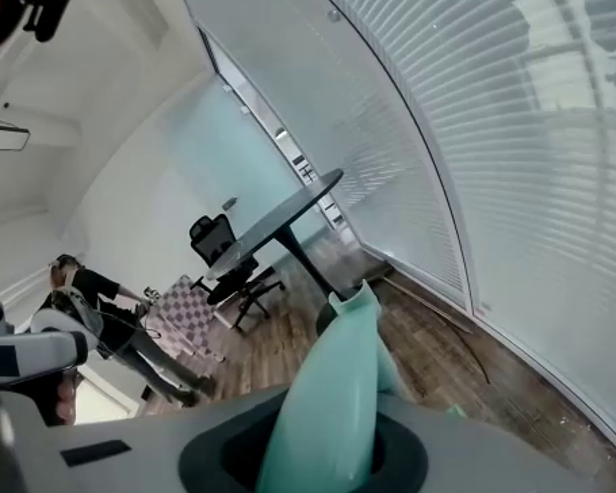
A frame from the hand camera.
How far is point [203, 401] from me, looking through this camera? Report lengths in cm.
About 121.8 cm from the camera.
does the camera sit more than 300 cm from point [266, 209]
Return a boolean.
false
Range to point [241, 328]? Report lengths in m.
Approximately 1.875 m.
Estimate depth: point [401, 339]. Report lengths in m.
About 0.809 m.
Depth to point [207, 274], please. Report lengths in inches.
Approximately 34.2 in.
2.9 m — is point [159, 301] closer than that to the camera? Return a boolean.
true
